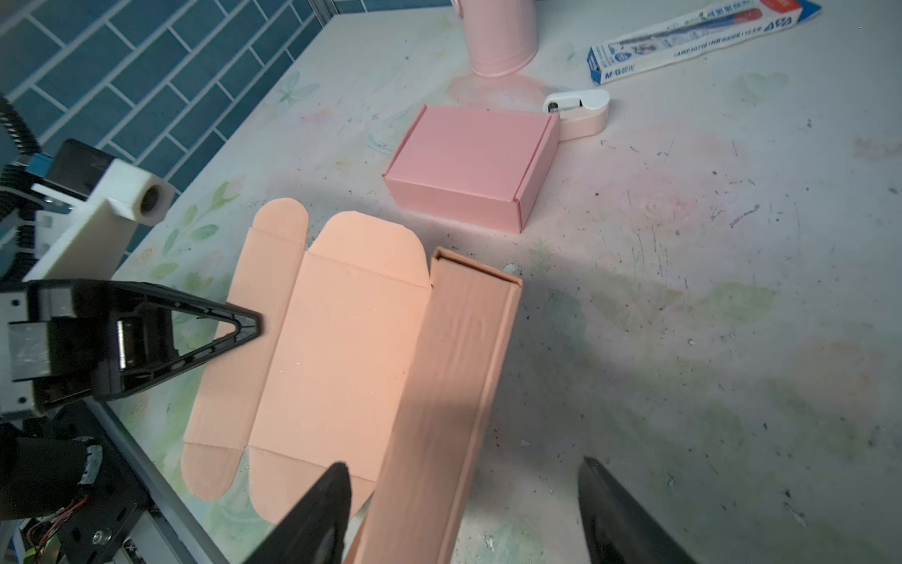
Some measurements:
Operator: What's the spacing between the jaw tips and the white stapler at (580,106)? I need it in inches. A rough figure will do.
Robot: That's about 14 inches.
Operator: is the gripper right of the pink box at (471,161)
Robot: No
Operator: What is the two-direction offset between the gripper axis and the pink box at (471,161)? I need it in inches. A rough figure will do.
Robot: To line the gripper up with the pink box at (471,161) in its own frame, it should move 1 inch to the right and 2 inches up.
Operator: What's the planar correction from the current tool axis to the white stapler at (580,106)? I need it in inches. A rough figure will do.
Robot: To center the white stapler at (580,106) on the tool axis, the gripper moves 5 inches to the right and 4 inches up.
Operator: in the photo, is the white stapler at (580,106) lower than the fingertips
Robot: No.
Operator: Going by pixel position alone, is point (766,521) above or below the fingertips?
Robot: Point (766,521) appears below the fingertips in the photo.
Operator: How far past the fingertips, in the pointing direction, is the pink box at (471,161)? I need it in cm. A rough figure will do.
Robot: Estimated 26 centimetres.
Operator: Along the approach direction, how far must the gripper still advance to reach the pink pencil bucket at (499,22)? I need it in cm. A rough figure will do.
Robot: Looks like 40 centimetres.
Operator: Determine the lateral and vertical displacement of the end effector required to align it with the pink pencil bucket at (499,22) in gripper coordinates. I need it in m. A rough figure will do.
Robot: Shift 0.05 metres to the right and 0.19 metres up.
